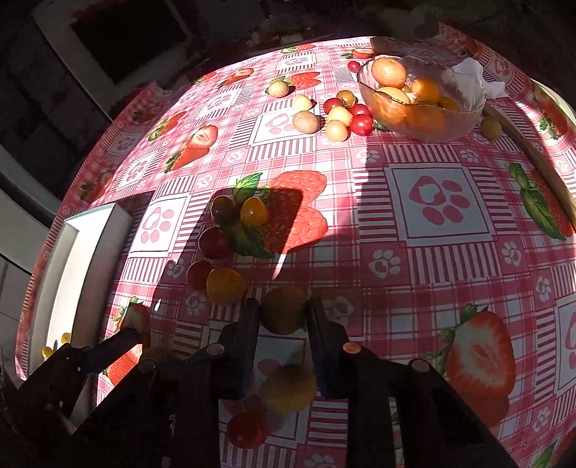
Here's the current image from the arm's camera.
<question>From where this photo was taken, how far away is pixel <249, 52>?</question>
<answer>About 1328 mm</answer>
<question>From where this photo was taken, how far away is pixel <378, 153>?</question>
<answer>About 171 mm</answer>
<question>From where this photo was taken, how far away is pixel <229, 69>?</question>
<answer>About 443 mm</answer>
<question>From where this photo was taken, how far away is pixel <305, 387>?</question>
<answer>About 95 mm</answer>
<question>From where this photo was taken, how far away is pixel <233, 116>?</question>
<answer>About 278 mm</answer>
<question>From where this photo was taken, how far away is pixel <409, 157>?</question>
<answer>About 161 mm</answer>
